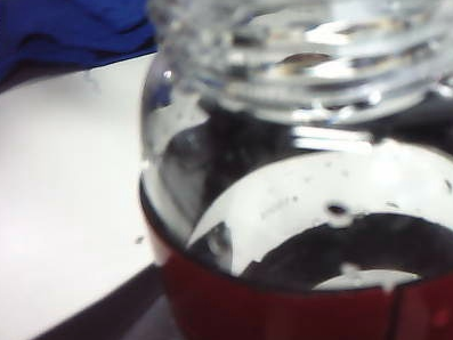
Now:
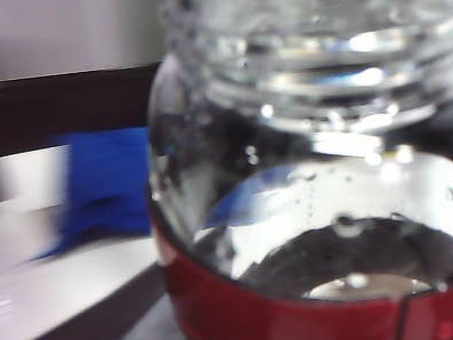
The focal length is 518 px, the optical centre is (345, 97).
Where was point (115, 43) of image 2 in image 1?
out of view
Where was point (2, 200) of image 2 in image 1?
out of view
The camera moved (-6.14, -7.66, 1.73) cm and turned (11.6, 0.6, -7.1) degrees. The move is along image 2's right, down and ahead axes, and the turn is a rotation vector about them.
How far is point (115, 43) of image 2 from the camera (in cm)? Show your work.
Match in image 1: out of view, so can't triangulate
Estimated depth ~ 339.7 cm
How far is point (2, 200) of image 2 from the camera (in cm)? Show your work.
Match in image 1: out of view, so can't triangulate
Estimated depth ~ 46.9 cm
